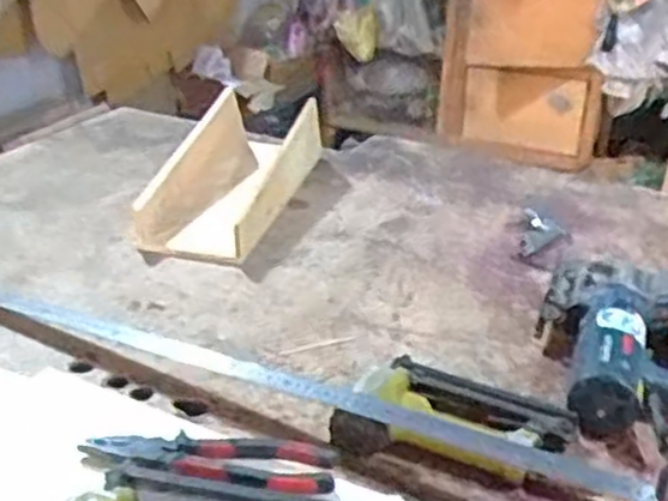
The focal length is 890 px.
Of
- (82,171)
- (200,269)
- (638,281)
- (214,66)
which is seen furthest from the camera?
(214,66)

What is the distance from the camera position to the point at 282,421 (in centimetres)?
80.2

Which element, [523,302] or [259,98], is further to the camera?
[259,98]

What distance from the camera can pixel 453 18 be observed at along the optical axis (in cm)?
256.7

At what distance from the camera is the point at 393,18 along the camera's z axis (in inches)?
107.65

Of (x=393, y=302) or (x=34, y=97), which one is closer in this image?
(x=393, y=302)

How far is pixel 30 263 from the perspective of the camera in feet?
3.339

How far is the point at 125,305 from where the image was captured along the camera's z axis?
0.961 meters

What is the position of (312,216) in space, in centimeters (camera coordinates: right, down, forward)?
(-2.8, -4.5, 116.1)

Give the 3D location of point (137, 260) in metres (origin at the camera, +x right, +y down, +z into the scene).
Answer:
(-0.232, 0.012, 1.050)

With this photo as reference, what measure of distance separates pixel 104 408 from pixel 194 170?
445mm

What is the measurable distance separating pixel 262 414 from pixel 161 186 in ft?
1.313

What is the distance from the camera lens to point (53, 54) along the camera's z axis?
2240 mm

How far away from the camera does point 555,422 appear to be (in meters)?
0.778

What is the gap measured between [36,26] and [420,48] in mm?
1212

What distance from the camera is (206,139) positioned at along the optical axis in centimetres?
115.0

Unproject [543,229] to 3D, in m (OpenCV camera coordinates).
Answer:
(0.267, -0.027, 1.139)

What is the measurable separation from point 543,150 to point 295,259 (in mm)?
1800

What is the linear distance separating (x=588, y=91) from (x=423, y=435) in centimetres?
206.1

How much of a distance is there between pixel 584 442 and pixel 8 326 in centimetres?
57.1

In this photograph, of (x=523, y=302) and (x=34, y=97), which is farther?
(x=34, y=97)

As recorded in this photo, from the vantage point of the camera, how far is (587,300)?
885mm

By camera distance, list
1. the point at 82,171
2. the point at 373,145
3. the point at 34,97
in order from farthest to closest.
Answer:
the point at 34,97, the point at 373,145, the point at 82,171
